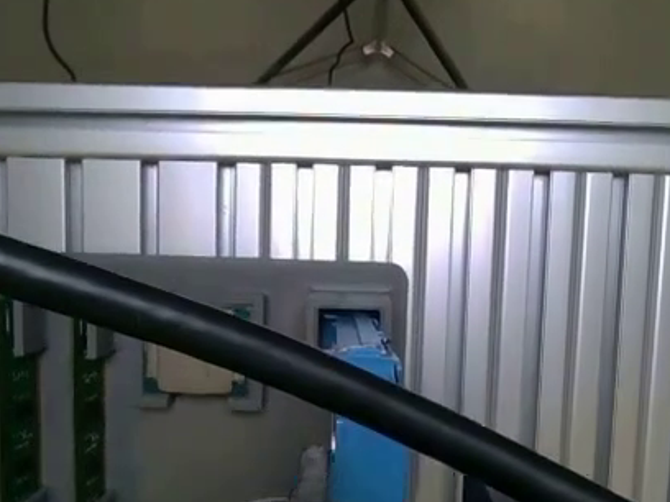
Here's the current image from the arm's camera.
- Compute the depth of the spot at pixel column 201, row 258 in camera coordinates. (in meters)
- The camera is 0.327m from the spot at pixel column 201, row 258.
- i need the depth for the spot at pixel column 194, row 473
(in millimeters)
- Estimated at 327mm.
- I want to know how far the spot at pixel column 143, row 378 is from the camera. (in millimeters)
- Approximately 318mm.
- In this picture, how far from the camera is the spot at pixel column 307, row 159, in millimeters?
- Roughly 332mm from the viewpoint.
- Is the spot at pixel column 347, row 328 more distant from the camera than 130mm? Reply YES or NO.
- YES
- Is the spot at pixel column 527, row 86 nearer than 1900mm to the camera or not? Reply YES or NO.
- YES
